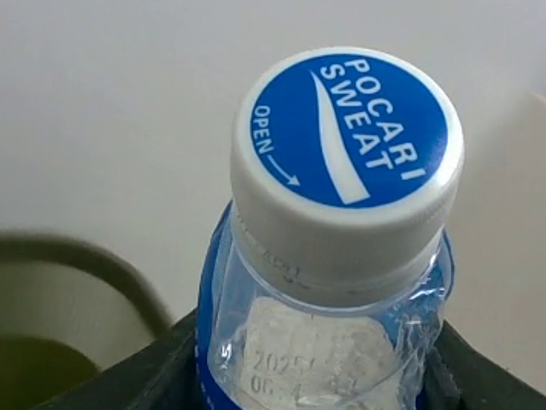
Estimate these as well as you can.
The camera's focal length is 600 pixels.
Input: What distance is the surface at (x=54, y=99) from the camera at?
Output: ~0.445 meters
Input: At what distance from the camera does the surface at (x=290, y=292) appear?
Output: ~0.086 meters
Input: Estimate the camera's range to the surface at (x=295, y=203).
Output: ~0.073 meters
